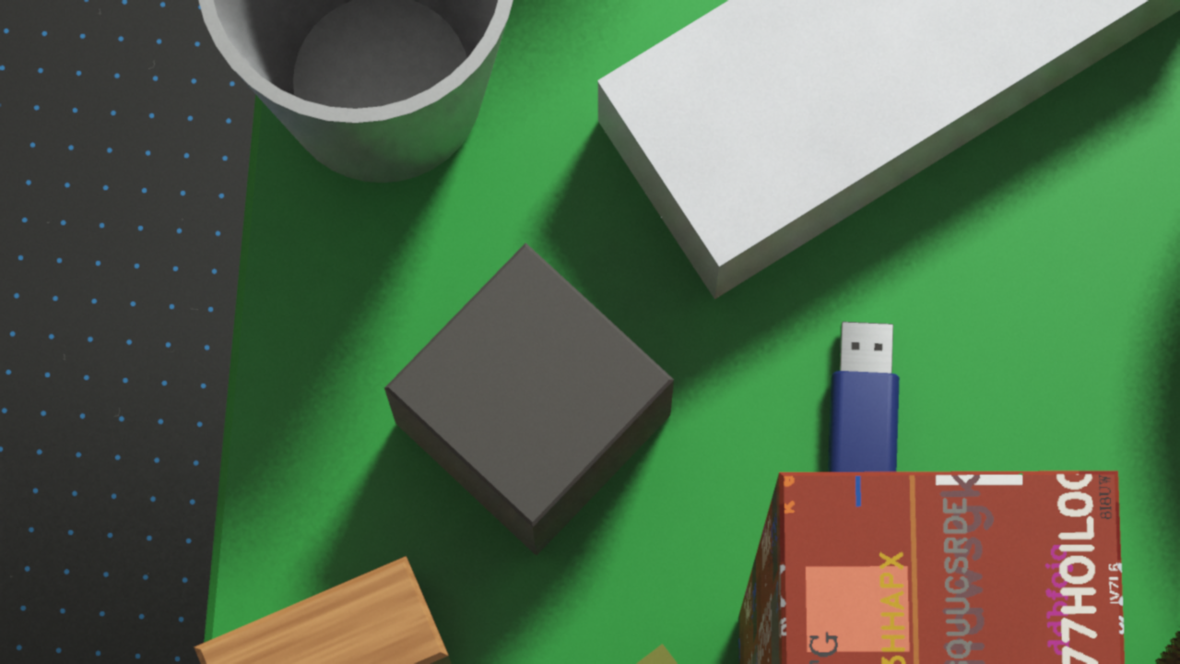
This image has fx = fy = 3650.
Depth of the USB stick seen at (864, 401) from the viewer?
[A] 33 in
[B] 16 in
A
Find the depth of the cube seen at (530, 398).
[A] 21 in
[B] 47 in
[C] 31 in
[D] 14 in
C
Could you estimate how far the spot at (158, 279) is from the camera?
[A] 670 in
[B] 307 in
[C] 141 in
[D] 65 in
D
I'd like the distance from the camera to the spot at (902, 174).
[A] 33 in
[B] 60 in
A
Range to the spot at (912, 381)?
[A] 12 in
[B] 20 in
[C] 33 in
C
